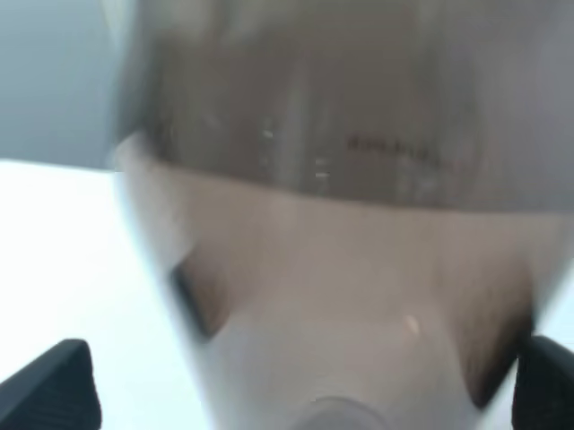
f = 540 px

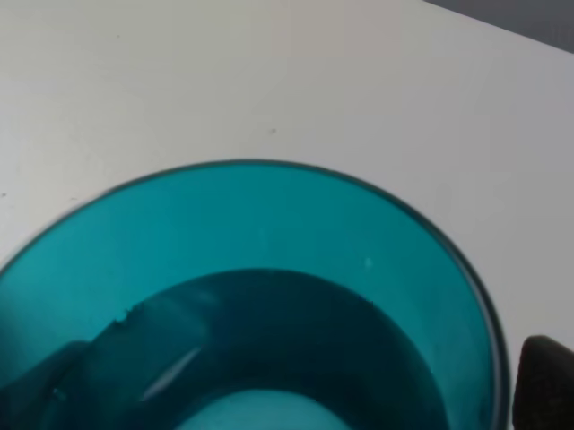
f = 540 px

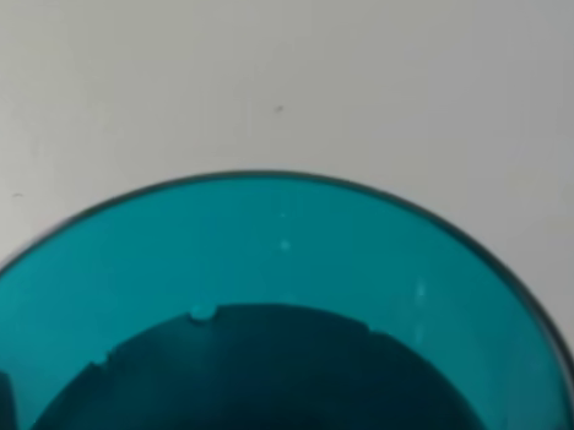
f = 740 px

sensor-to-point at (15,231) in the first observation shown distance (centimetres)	30.0
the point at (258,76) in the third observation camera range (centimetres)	29.5
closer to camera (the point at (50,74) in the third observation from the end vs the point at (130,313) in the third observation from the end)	point at (130,313) in the third observation from the end
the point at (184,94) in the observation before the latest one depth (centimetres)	29.5
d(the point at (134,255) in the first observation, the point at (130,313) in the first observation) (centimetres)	3.5
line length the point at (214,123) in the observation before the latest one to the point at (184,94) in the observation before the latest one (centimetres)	3.2
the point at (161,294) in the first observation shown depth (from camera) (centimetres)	27.1
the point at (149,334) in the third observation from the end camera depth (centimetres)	25.5
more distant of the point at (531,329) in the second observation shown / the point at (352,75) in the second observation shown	point at (352,75) in the second observation shown
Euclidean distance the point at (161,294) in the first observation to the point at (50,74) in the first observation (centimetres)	25.4
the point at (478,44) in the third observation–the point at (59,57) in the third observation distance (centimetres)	17.2
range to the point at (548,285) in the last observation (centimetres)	22.1
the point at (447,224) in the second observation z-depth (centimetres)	22.4
